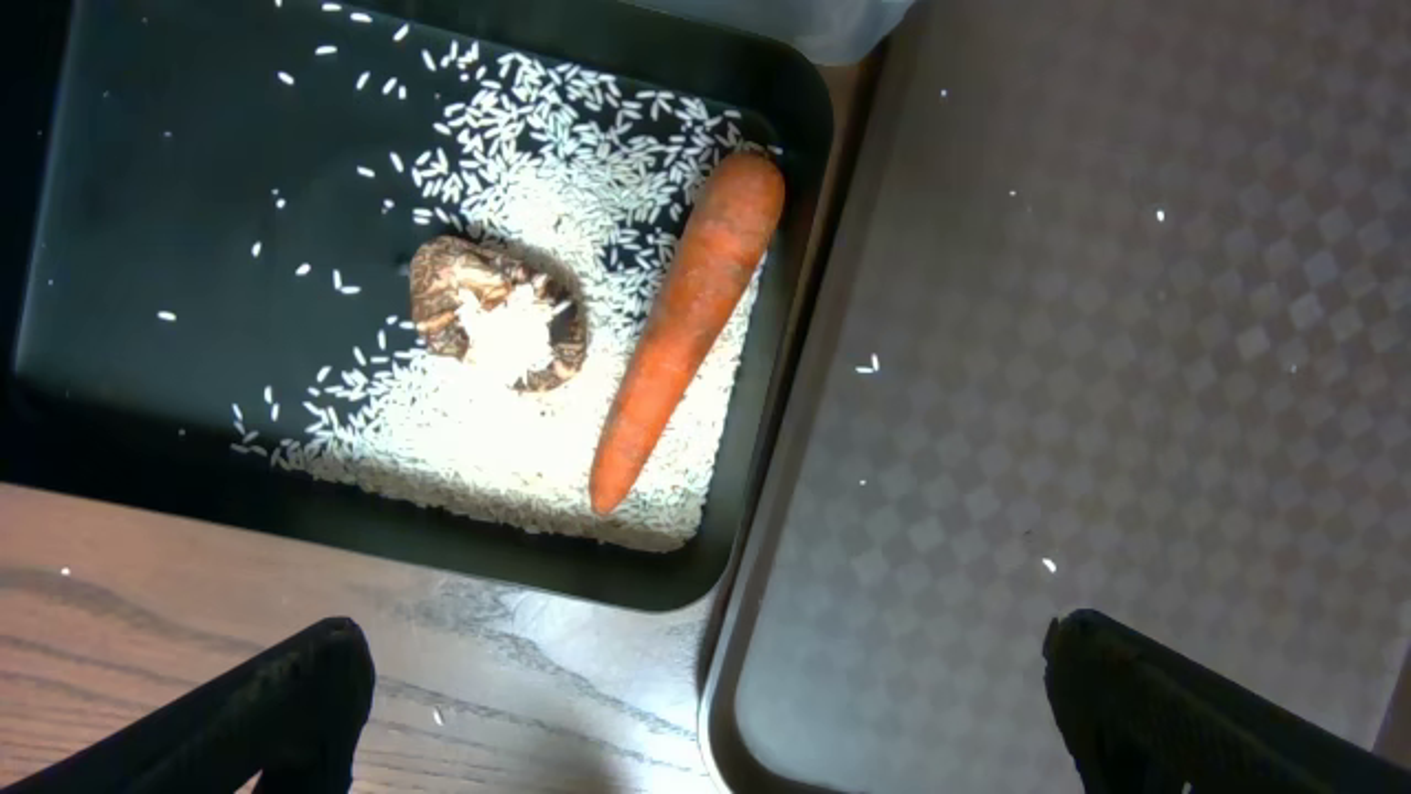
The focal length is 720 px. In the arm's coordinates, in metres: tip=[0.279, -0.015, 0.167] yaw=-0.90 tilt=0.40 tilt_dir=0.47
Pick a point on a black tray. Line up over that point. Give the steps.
Black tray: pixel (115, 420)
Spot straight below the gripper: (668, 458)
Error right in the picture ~ -0.199 m
Error up in the picture ~ 0.012 m
Picture right, in the arm's axes = (cos(yaw), sin(yaw)) = (cos(-0.90), sin(-0.90)) = (0.622, -0.783)
Picture up, in the arm's axes = (-sin(yaw), cos(yaw)) = (0.783, 0.622)
Move = error right * picture right + error up * picture up = -0.199 * (0.622, -0.783) + 0.012 * (0.783, 0.622) = (-0.114, 0.163) m
Goal = tip + move = (0.279, -0.015) + (-0.114, 0.163) = (0.165, 0.148) m
Distance to move = sqrt((-0.114)**2 + 0.163**2) = 0.199 m
Lined up before moving (within 0.02 m)? 0.199 >= 0.02, so no
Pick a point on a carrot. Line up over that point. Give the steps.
Carrot: pixel (737, 210)
Spot straight below the gripper: (668, 458)
Error right in the picture ~ 0.020 m
Error up in the picture ~ 0.085 m
Picture right, in the arm's axes = (cos(yaw), sin(yaw)) = (cos(-0.90), sin(-0.90)) = (0.622, -0.783)
Picture up, in the arm's axes = (-sin(yaw), cos(yaw)) = (0.783, 0.622)
Move = error right * picture right + error up * picture up = 0.020 * (0.622, -0.783) + 0.085 * (0.783, 0.622) = (0.079, 0.037) m
Goal = tip + move = (0.279, -0.015) + (0.079, 0.037) = (0.358, 0.022) m
Distance to move = sqrt(0.079**2 + 0.037**2) = 0.087 m
Lined up before moving (within 0.02 m)? 0.087 >= 0.02, so no
